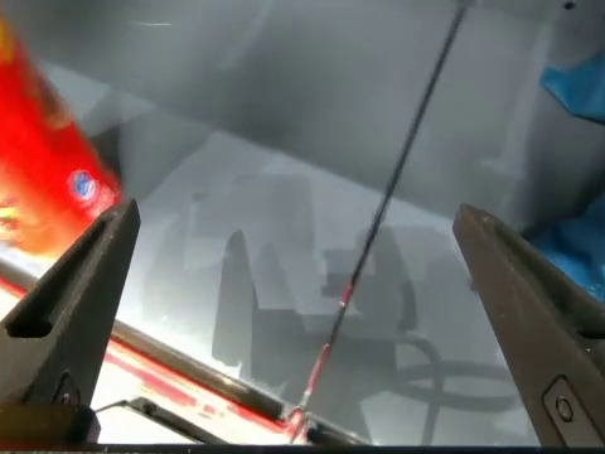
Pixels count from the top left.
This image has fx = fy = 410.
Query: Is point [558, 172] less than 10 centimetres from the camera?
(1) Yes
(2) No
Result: 2
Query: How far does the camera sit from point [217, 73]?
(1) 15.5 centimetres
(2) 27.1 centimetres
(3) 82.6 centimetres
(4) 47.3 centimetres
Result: 2
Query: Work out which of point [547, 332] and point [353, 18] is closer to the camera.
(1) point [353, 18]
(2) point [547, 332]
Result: 2
